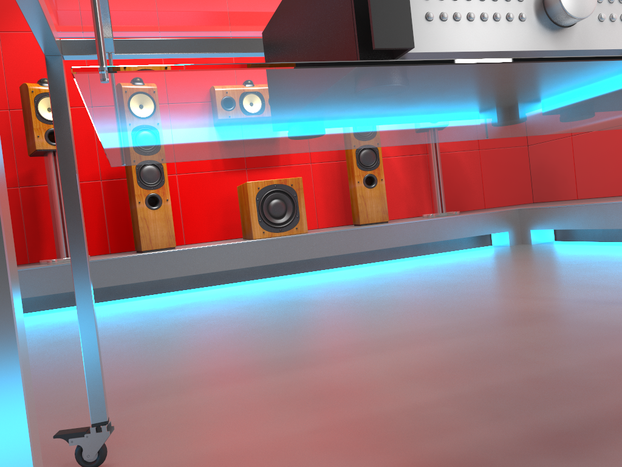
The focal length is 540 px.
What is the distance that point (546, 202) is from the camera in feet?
15.0

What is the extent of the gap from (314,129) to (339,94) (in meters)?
0.19

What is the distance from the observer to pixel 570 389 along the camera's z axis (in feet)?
3.18

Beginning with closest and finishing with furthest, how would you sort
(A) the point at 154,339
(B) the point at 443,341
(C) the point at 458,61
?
(C) the point at 458,61, (B) the point at 443,341, (A) the point at 154,339

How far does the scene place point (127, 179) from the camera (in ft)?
11.0

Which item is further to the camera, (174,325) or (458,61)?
(174,325)

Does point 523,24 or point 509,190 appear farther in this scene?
point 509,190

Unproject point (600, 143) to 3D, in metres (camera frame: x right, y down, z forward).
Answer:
(2.13, -0.67, 3.97)

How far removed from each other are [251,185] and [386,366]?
7.39 feet

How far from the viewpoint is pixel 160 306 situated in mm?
2630

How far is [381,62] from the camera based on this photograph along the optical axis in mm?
431

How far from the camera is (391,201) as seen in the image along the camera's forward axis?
4.30 meters

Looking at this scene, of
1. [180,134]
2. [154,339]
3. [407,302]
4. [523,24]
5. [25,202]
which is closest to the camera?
[523,24]

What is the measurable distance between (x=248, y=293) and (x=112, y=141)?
2167 mm

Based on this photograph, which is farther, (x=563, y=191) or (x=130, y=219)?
(x=563, y=191)

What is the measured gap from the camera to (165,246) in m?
3.24

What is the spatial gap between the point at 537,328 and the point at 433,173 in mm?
2561

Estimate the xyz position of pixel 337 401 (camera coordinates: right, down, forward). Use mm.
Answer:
(51, 324, 1039)

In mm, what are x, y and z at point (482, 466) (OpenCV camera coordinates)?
(232, 315, 730)

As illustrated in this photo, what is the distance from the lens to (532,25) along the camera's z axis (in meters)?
0.52

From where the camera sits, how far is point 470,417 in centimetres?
89

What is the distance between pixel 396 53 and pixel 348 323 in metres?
1.34

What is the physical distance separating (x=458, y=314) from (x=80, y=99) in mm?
2992
